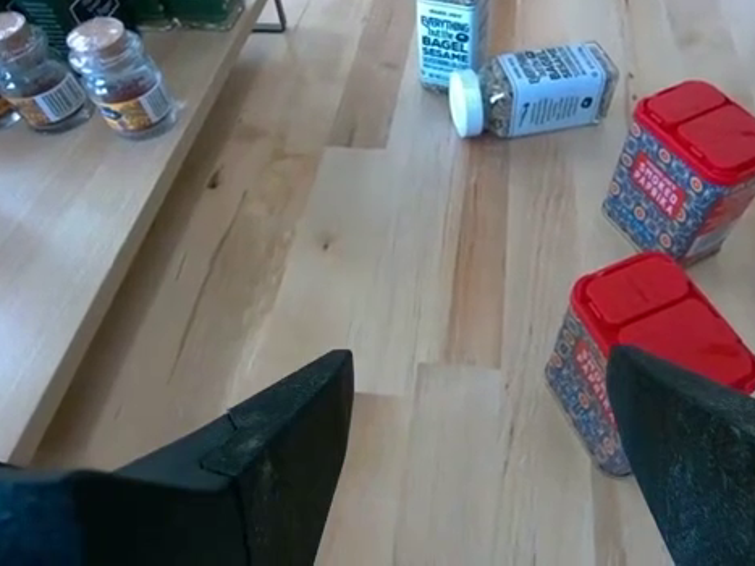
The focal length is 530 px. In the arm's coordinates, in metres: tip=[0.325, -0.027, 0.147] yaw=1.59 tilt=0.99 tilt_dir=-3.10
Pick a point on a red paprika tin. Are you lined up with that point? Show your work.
Red paprika tin: at (702, 154)
Spot straight below the gripper: (464, 531)
Offset right in the picture ≈ 0.119 m
Offset up in the picture ≈ 0.145 m
Picture right, in the arm's axes = (cos(yaw), sin(yaw)) = (cos(1.59), sin(1.59)) = (-0.019, 1.000)
Picture up, in the arm's axes = (-sin(yaw), cos(yaw)) = (-1.000, -0.019)
Move = offset right × picture right + offset up × picture up = 0.119 × (-0.019, 1.000) + 0.145 × (-1.000, -0.019) = (-0.147, 0.116) m
Target = tip + move = (0.325, -0.027) + (-0.147, 0.116) = (0.178, 0.089) m
Length of the move = √((-0.147)² + 0.116²) = 0.187 m
Lined up (within 0.02 m)? 0.187 ≥ 0.02, so no
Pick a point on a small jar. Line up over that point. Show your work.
Small jar: at (123, 81)
Spot straight below the gripper: (464, 531)
Offset right in the picture ≈ -0.183 m
Offset up in the picture ≈ 0.216 m
Picture right, in the arm's axes = (cos(yaw), sin(yaw)) = (cos(1.59), sin(1.59)) = (-0.019, 1.000)
Picture up, in the arm's axes = (-sin(yaw), cos(yaw)) = (-1.000, -0.019)
Move = offset right × picture right + offset up × picture up = -0.183 × (-0.019, 1.000) + 0.216 × (-1.000, -0.019) = (-0.213, -0.187) m
Target = tip + move = (0.325, -0.027) + (-0.213, -0.187) = (0.112, -0.214) m
Length of the move = √((-0.213)² + (-0.187)²) = 0.283 m
Lined up to begin with (within 0.02 m)? 0.283 ≥ 0.02, so no
